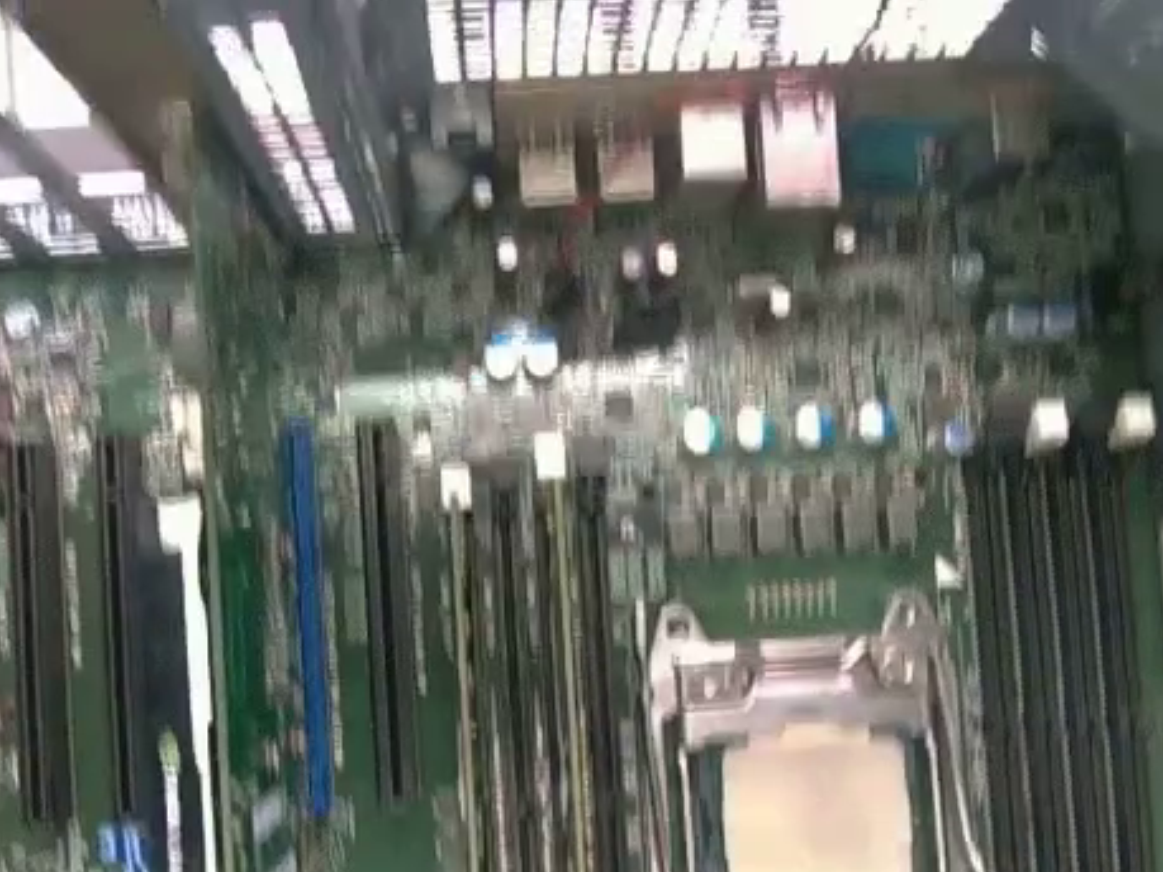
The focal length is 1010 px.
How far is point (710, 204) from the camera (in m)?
0.228
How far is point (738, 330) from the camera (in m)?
0.241
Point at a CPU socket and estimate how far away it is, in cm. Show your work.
Pixel: (817, 855)
Opposite edges: (653, 820), (974, 803)
Size in the image = sqrt((974 - 653)^2 + (820 - 803)^2) = 321 px
Actual size: about 7.7 cm
Distance = focal length * actual size / size in the image = 1010 * 7.7 / 321 = 24.2 cm
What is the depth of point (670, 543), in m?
0.239
